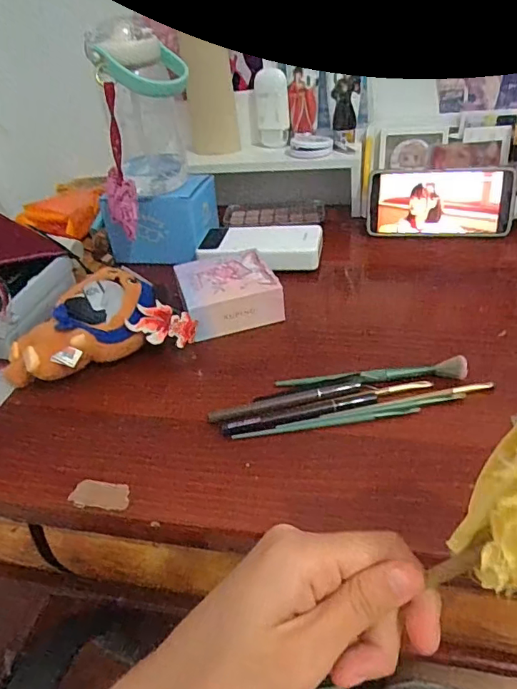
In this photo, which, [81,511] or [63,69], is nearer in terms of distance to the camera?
[81,511]

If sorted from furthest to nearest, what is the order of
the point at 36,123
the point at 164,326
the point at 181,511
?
1. the point at 36,123
2. the point at 164,326
3. the point at 181,511

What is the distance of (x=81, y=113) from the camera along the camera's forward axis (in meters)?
0.876

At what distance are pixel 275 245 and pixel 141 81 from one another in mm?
216

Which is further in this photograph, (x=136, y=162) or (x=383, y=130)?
(x=383, y=130)

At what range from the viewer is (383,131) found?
0.695 meters

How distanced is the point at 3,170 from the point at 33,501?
2.035 ft

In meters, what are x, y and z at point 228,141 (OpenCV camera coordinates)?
(-0.043, -0.296, 0.742)

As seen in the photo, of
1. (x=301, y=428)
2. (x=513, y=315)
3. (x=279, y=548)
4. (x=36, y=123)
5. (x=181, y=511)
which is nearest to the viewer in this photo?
(x=279, y=548)

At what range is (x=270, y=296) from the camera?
0.494m

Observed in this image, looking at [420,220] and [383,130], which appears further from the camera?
[383,130]

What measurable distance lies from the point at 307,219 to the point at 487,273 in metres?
0.246

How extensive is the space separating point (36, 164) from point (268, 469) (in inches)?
28.46

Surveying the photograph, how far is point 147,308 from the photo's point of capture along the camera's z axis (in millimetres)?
457

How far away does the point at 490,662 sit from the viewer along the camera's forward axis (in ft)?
1.375

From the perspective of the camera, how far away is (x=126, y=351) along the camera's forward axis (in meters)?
0.461

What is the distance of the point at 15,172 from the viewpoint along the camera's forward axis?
82.5 centimetres

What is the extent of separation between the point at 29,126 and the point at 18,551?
2.201 feet

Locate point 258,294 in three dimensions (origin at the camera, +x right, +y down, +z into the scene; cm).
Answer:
(0.0, -4.8, 48.6)

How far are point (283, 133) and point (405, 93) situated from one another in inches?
6.70

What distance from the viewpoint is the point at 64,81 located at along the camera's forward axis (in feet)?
2.752

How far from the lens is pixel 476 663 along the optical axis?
0.423 metres

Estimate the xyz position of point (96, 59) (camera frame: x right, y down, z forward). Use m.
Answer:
(-0.159, -0.280, 0.499)
